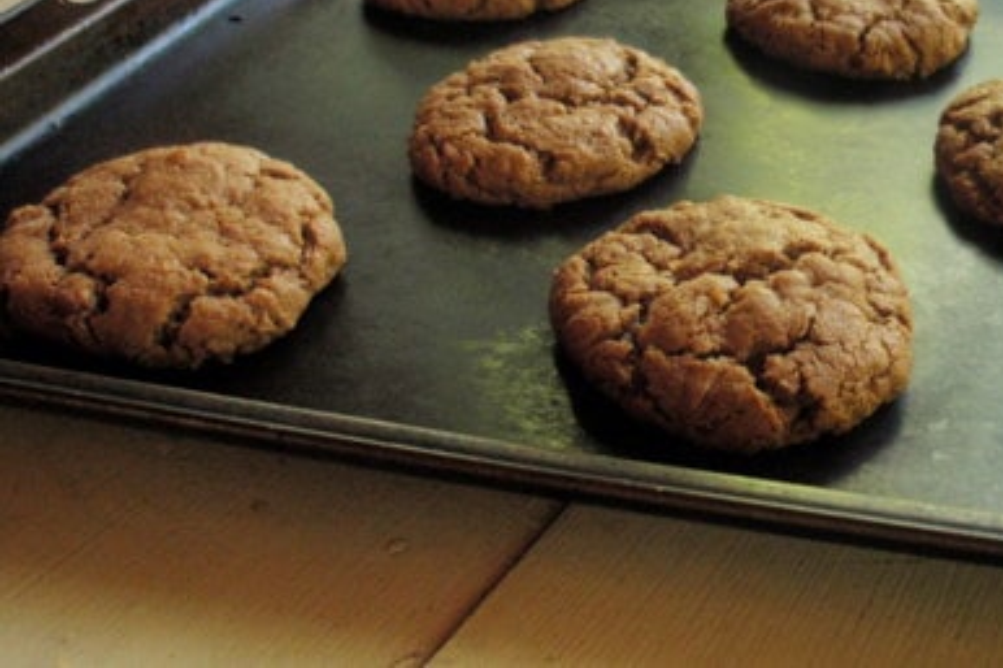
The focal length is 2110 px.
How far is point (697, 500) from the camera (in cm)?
37.6
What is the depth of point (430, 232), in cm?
48.7
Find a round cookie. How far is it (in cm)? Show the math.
Pixel: (736, 323)
Edges: (552, 302), (910, 341)
Size in the image = sqrt((910 - 552)^2 + (341 - 302)^2) = 360 px
Actual size ≈ 7.4 cm
Distance = focal length * actual size / size in the image = 2110 * 7.4 / 360 = 43.4 cm
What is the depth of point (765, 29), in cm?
55.8
